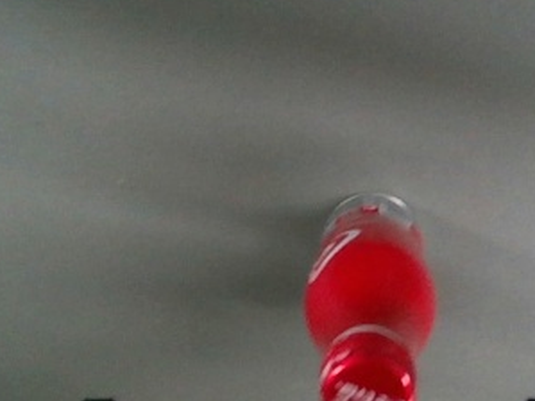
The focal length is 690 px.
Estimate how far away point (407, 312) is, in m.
0.233
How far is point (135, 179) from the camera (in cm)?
36.9
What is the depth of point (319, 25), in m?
0.357
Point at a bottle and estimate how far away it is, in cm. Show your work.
Position in the image: (371, 298)
Edges: (306, 316), (433, 316)
Apparent size = 433 − 306 = 127 px
True size ≈ 4.6 cm
Distance from the camera = focal length × true size / apparent size = 690 × 4.6 / 127 = 25.0 cm
